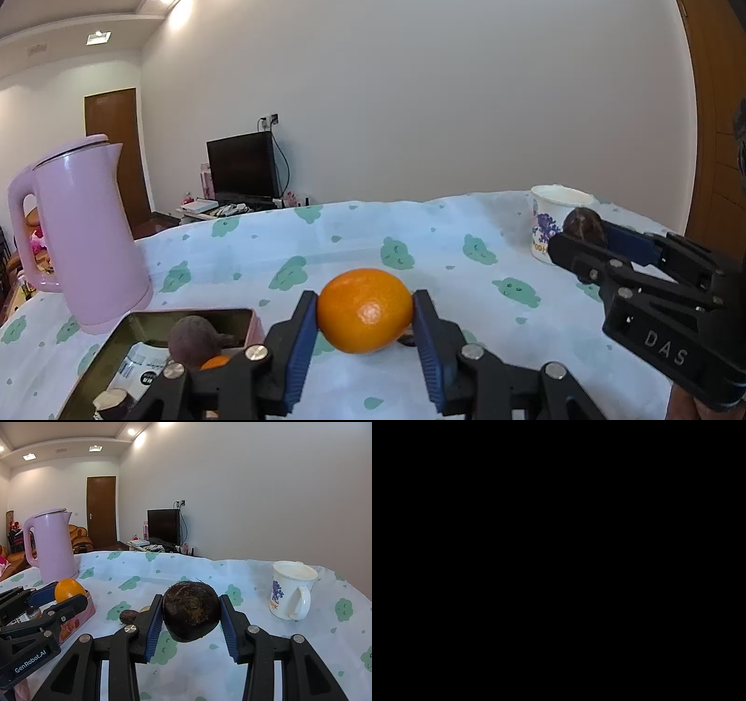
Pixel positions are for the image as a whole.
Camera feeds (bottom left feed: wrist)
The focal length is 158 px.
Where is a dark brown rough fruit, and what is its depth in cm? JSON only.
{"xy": [190, 608], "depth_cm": 10.0}
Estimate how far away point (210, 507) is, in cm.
157.9
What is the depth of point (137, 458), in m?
2.68
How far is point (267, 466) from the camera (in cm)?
102.6
